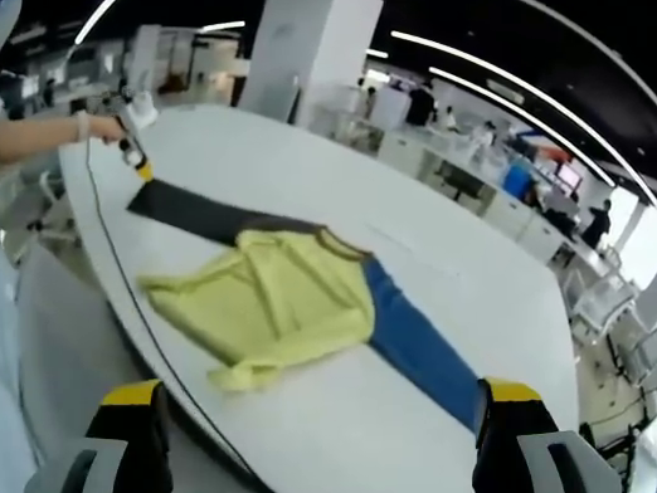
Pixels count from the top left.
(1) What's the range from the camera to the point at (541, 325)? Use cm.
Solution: The depth is 55.4 cm.
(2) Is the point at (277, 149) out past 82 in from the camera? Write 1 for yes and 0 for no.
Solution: 0
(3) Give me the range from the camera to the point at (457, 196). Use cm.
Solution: Somewhere near 306.3 cm.
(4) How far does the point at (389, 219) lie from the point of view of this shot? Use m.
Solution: Approximately 0.745 m.
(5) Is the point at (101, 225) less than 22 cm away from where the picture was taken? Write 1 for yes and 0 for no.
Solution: 0
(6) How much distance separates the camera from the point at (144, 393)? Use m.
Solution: The camera is 0.077 m from the point at (144, 393).
